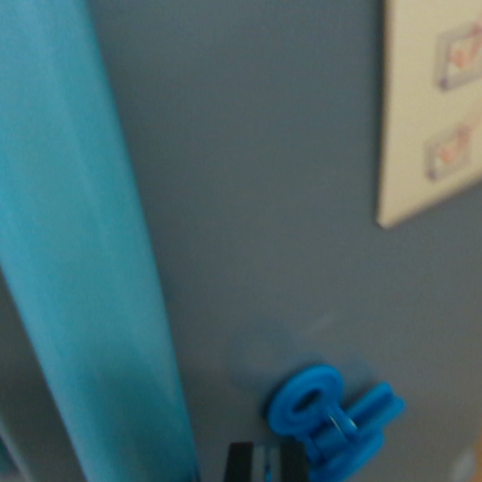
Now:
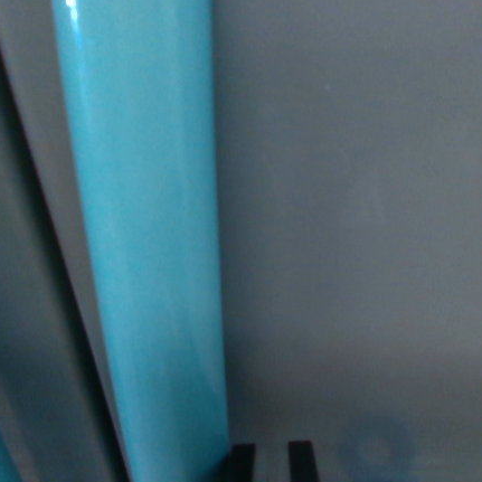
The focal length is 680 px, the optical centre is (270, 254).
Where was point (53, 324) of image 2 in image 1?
out of view
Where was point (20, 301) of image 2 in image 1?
out of view
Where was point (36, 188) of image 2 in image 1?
out of view
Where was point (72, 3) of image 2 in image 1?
out of view
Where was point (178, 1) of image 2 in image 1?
out of view
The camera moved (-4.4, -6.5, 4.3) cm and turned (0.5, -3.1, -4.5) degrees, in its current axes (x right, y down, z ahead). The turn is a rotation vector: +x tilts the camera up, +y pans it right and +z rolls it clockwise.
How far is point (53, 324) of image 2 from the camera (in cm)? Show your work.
Match in image 1: out of view, so can't triangulate
Depth ≈ 15.1 cm
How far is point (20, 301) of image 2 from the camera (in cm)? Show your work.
Match in image 1: out of view, so can't triangulate
Depth ≈ 14.8 cm
